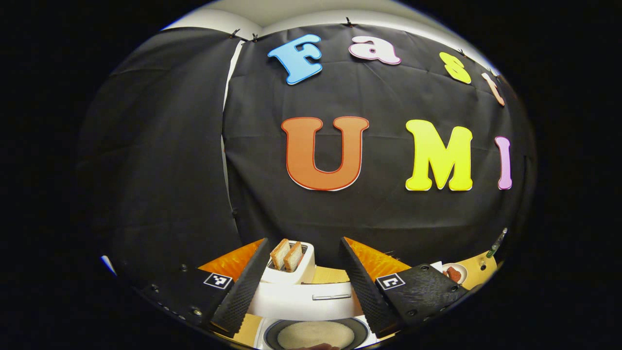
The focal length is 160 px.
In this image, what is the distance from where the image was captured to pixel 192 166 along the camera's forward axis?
480 millimetres

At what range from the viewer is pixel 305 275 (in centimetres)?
34.8

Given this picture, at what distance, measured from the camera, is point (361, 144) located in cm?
52.1

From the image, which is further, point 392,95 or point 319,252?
point 319,252

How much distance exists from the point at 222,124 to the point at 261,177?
35.5 cm

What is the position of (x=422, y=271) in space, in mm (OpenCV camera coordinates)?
(71, 68, 60)

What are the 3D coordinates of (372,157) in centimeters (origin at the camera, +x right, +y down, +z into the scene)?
(22.5, -7.9, 52.1)

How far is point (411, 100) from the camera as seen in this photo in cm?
45.3

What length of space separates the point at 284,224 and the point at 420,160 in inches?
24.08

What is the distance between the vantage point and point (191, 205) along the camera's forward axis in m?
0.474

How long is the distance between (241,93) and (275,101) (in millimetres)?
201

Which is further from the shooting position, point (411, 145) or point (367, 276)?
point (411, 145)

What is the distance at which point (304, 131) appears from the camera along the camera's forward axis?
56.0 centimetres

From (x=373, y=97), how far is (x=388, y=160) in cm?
28.2

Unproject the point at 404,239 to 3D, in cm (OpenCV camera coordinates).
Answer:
(38.9, 29.4, 50.8)

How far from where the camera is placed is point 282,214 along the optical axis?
1.971 ft

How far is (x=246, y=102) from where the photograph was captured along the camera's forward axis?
0.582m

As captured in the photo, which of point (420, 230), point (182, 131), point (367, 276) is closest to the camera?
point (367, 276)

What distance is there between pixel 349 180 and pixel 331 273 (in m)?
0.410

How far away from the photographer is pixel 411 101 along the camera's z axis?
1.488 ft

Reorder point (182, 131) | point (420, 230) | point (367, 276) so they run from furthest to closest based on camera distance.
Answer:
point (420, 230) > point (182, 131) > point (367, 276)

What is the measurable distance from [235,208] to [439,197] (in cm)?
88.8

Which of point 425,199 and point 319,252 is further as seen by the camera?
point 319,252
